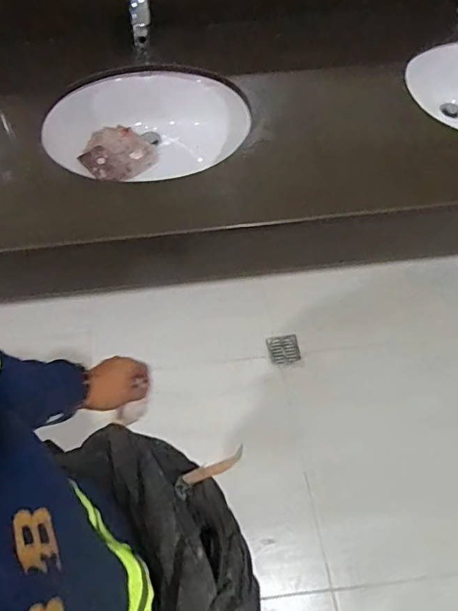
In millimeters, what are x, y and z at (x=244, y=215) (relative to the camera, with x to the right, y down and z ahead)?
(25, -168, 846)

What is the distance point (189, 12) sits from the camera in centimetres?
101.2

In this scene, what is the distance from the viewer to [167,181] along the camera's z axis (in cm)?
86.5

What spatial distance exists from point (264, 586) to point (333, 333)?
731mm

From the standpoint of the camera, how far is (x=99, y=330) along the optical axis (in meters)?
1.605

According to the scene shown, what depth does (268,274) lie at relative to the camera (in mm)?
1717

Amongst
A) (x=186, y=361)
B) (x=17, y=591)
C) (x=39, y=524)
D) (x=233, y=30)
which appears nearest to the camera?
(x=17, y=591)

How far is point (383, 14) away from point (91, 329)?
4.246 ft

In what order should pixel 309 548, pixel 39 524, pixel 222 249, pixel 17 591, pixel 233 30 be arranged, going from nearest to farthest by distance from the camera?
1. pixel 17 591
2. pixel 39 524
3. pixel 222 249
4. pixel 233 30
5. pixel 309 548

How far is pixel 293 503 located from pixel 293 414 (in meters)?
0.237

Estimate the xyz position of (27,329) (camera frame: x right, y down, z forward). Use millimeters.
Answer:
(-690, 74, 1565)

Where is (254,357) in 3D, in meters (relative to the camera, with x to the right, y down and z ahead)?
(0.074, 0.152, 1.611)

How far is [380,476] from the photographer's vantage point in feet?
4.959

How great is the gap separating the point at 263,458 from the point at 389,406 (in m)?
0.414

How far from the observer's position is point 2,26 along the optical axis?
0.952m

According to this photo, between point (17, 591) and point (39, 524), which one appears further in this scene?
point (39, 524)

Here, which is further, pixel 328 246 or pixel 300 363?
pixel 300 363

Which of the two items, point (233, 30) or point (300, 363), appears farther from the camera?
point (300, 363)

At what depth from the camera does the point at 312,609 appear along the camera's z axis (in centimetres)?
137.9

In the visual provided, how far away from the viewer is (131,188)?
84.8 centimetres

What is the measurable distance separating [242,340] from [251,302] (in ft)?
0.456

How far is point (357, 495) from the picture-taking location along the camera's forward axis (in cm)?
149.7

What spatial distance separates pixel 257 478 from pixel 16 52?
1.359m
